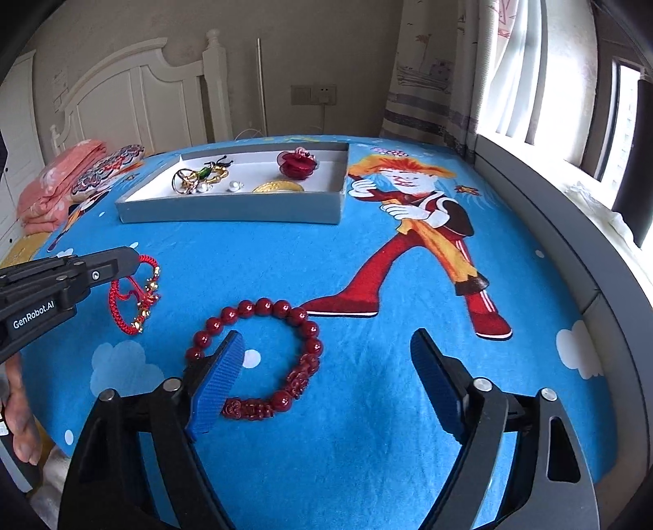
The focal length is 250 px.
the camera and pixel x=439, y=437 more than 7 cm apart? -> Yes.
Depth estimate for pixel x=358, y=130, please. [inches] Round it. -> 35
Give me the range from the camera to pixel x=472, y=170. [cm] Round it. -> 36
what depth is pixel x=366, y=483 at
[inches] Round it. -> 3
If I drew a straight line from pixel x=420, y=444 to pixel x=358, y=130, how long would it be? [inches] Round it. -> 40
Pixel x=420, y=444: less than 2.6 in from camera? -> No.
